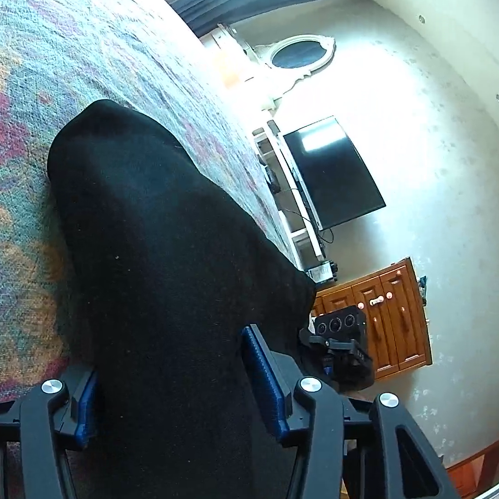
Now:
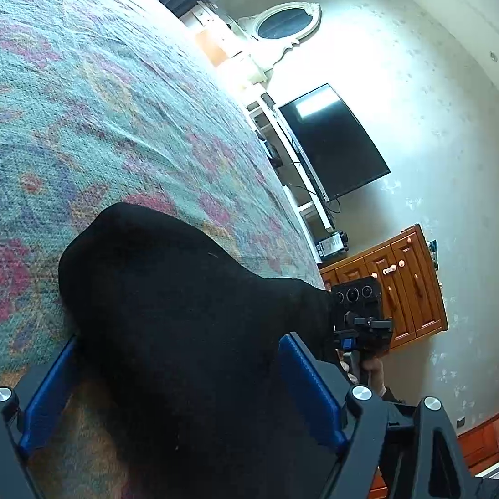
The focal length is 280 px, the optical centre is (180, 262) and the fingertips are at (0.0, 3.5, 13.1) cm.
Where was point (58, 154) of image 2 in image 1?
[68, 89]
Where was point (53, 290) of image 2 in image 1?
[40, 168]
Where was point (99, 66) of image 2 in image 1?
[113, 49]
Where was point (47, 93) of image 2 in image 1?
[68, 52]
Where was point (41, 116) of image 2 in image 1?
[61, 64]
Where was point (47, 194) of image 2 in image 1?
[54, 108]
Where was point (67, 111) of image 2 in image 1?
[81, 68]
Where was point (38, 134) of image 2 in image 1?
[57, 73]
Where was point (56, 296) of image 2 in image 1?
[41, 172]
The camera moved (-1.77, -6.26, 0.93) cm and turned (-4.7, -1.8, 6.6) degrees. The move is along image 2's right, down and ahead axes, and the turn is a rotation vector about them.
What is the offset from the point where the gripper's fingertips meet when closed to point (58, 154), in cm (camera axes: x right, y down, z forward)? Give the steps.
Same point in image 1: (68, 89)
Lens distortion: too large to triangulate
Estimated depth ~ 14.1 cm
Right of the camera ~ -7.0 cm
Down from the camera ~ -6.2 cm
From the fingertips = (right, down, depth) - fingertips = (-7.0, -6.2, 14.1) - (0.0, 3.5, 13.1) = (-7.0, -9.7, 1.0) cm
Between the fingers? no
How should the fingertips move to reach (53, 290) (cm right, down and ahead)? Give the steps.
Same point in image 1: (40, 168)
Lens distortion: too large to triangulate
Estimated depth ~ 11.2 cm
Right of the camera ~ -5.5 cm
Down from the camera ~ 1.2 cm
From the fingertips = (right, down, depth) - fingertips = (-5.5, 1.2, 11.2) - (0.0, 3.5, 13.1) = (-5.5, -2.3, -1.9) cm
Between the fingers? no
